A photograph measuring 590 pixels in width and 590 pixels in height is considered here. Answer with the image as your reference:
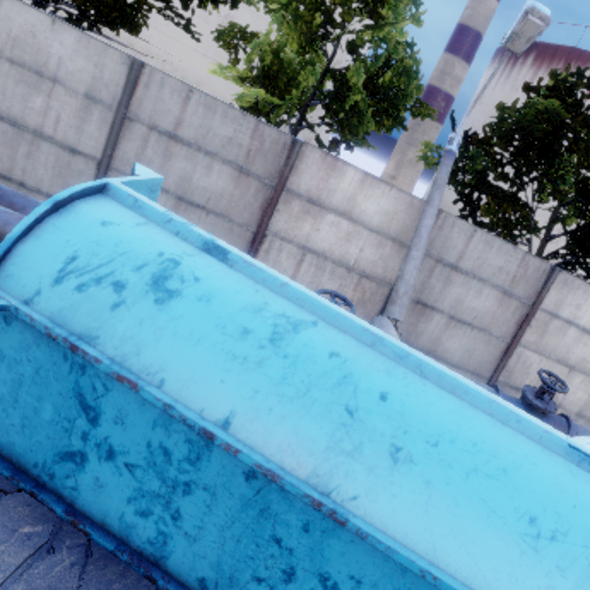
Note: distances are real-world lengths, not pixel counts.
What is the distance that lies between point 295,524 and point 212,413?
911 mm

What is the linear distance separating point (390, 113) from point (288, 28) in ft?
11.0

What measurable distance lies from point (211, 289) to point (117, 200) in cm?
140

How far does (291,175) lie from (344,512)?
7.96 m

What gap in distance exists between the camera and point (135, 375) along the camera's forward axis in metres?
3.94

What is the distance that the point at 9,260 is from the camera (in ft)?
14.6

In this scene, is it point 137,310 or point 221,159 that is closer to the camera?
point 137,310

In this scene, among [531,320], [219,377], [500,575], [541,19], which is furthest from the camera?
[531,320]

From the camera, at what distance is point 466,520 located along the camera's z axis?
10.6ft

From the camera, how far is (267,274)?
4.62m

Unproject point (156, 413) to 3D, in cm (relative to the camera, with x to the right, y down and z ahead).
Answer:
(-91, 82, 393)

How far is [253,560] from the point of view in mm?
3784

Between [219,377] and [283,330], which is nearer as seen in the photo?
[219,377]

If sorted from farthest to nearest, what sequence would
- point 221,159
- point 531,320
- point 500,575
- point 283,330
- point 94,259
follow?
1. point 531,320
2. point 221,159
3. point 94,259
4. point 283,330
5. point 500,575

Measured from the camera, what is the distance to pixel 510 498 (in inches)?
130

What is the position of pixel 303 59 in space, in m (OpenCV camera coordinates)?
(0.39, -7.27, 17.42)

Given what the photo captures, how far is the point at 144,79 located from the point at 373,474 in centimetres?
863

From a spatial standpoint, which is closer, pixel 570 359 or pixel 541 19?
pixel 541 19

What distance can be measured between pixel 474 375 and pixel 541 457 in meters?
8.20

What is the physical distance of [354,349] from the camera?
4.15m

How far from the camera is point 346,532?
3.42 meters

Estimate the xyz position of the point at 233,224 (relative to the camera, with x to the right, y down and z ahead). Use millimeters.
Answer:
(-1076, -1299, 10698)

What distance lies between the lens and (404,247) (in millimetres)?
10755
